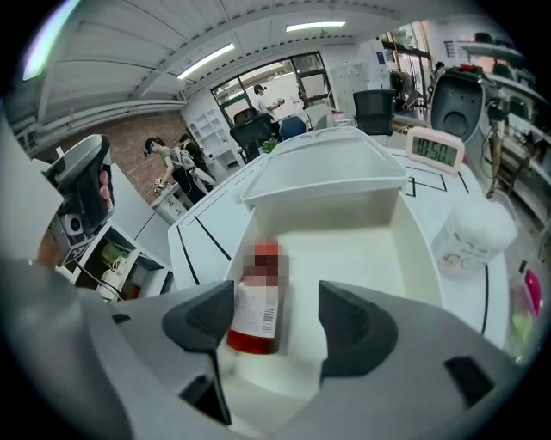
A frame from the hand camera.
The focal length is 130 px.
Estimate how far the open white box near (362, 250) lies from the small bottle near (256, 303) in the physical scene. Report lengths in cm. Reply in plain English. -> Straight-line distance, the small bottle near (256, 303) to the open white box near (362, 250): 12 cm.
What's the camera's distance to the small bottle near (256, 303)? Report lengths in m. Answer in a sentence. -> The estimated depth of the small bottle near (256, 303) from the camera is 0.10 m.
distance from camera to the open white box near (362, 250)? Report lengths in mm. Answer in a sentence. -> From where the picture was taken, the open white box near (362, 250) is about 126 mm away.
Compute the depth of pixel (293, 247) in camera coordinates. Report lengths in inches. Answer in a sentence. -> The estimated depth of pixel (293, 247) from the camera is 7 in.
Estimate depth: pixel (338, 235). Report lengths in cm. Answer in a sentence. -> The estimated depth of pixel (338, 235) from the camera is 15 cm.
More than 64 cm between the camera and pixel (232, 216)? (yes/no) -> no
